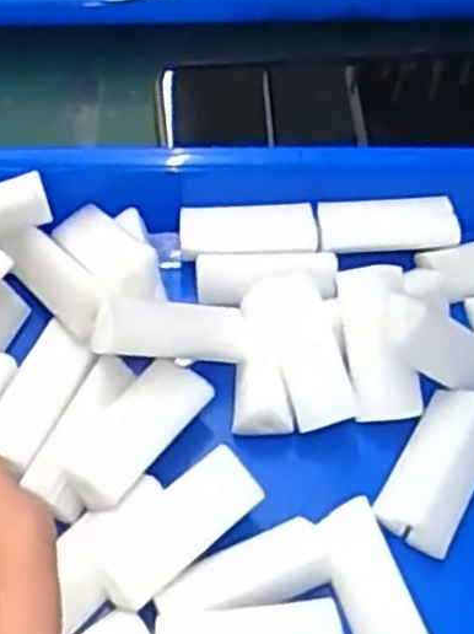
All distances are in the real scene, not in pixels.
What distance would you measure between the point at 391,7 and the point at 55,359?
0.218 metres

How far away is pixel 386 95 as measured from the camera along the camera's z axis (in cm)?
44.6

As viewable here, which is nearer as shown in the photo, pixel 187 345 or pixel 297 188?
pixel 187 345

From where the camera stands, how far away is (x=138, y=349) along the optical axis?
10.05 inches

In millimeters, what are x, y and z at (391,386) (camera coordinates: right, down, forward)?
(44, 19, 257)

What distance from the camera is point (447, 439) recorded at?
25.6cm

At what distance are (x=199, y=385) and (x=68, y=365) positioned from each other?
39mm

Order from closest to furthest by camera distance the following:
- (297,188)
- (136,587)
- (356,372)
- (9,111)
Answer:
(136,587), (356,372), (297,188), (9,111)

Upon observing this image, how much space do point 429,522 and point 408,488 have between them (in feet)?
0.034

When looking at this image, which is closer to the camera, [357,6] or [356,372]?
[356,372]

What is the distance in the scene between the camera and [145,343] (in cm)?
25.6

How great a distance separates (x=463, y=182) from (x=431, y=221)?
0.073 feet

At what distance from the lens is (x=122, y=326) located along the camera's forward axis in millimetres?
248

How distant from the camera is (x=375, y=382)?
25.6cm

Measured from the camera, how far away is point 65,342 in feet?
0.859

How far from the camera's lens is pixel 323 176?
11.62 inches

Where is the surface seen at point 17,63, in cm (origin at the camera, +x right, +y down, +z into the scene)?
(-9.4, -10.9, 36.0)

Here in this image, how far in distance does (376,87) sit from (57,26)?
0.561 feet

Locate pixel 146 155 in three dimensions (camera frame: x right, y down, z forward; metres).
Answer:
(-0.031, -0.055, 0.290)

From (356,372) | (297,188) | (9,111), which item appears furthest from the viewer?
(9,111)

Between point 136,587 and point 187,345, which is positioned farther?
point 187,345

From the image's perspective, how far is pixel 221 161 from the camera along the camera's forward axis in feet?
0.953

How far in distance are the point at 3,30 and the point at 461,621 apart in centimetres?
28.6
